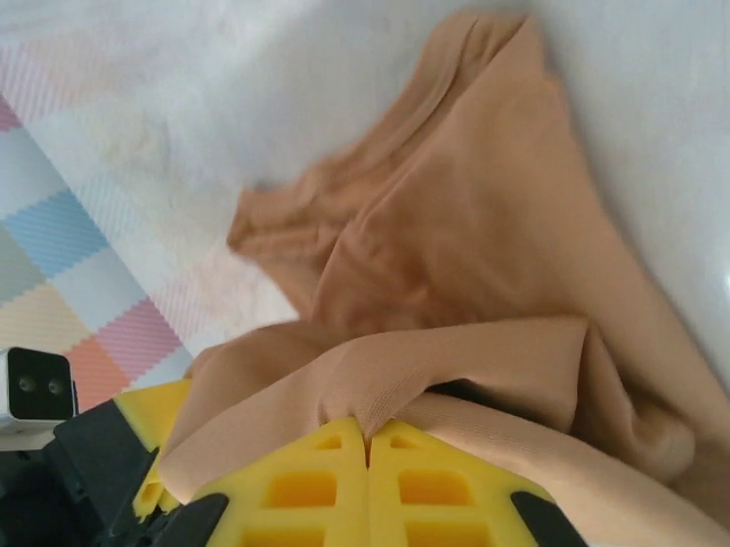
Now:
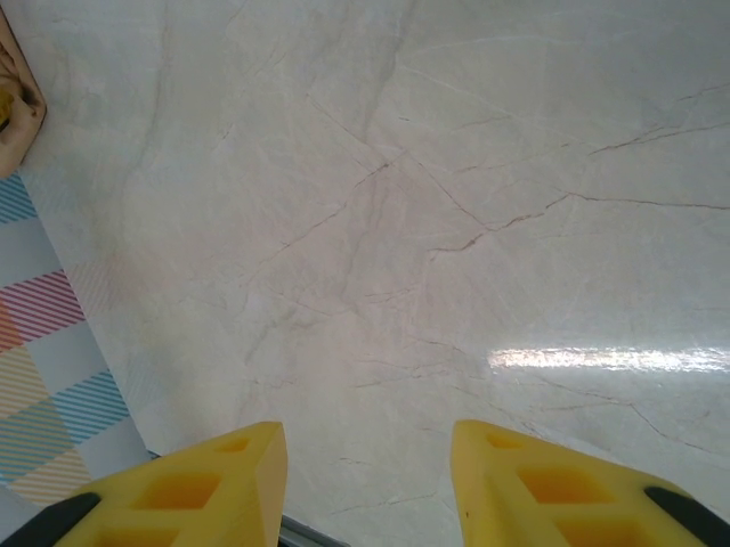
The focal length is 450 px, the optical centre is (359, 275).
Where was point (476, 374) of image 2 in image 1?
out of view
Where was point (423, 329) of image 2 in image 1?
out of view
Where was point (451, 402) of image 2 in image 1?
out of view
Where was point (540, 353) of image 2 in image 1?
out of view
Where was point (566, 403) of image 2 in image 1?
out of view
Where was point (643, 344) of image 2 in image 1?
out of view
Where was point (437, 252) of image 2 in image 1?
out of view
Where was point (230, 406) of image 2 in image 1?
hidden
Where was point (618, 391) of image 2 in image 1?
out of view
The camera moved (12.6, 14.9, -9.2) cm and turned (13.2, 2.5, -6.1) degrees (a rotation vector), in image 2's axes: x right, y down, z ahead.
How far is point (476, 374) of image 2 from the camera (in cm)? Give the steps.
In image 1: out of view, so can't triangulate
Estimated depth ≈ 21.8 cm
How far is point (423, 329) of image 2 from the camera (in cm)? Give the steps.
In image 1: out of view, so can't triangulate
Estimated depth ≈ 23.0 cm
